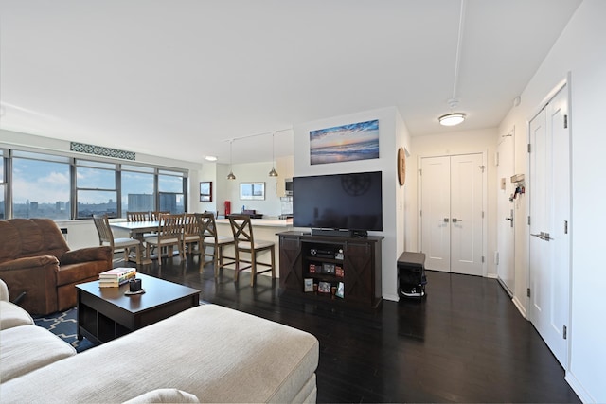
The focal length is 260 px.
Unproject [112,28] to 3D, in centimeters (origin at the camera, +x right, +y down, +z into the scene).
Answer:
(-136, -124, 183)

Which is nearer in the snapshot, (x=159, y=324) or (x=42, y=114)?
(x=159, y=324)

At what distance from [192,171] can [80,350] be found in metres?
6.45

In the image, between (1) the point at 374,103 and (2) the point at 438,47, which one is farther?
(1) the point at 374,103

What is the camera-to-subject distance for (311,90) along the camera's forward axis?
2828mm

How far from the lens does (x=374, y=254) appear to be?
2967mm

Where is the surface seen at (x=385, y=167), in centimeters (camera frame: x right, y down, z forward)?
(107, -44, 331)

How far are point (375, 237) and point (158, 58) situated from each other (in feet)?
9.59

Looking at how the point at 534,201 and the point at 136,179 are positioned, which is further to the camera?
the point at 136,179

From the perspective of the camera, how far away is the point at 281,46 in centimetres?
205

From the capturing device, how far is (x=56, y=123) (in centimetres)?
400

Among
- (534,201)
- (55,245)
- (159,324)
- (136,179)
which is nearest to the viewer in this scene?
(159,324)

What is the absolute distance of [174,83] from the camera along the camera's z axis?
2697 millimetres

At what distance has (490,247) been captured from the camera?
4137mm

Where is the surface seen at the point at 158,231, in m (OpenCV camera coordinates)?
(-2.80, 0.57, 4.97)

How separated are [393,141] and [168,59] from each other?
8.47ft

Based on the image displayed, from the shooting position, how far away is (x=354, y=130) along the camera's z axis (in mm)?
3525

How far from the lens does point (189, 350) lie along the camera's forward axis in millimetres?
1158

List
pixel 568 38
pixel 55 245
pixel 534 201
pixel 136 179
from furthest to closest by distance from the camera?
pixel 136 179 > pixel 55 245 > pixel 534 201 > pixel 568 38

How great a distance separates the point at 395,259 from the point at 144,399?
306 centimetres

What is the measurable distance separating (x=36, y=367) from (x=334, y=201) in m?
2.86

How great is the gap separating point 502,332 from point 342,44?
2.95 metres

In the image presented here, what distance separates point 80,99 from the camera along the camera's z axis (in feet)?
10.1
